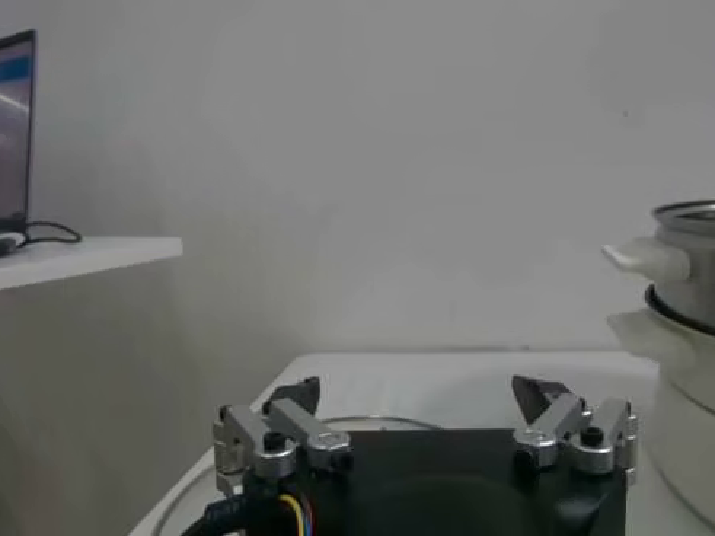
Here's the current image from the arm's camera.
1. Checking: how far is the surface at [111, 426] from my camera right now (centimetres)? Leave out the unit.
91.0
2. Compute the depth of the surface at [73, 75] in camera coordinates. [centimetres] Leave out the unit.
78.5
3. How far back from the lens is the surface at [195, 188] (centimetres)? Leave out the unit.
77.3
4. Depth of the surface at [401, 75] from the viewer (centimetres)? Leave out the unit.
66.5
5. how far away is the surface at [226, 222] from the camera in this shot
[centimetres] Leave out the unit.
77.2
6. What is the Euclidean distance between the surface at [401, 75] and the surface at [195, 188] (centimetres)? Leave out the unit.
36.1
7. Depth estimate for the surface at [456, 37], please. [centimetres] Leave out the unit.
63.7
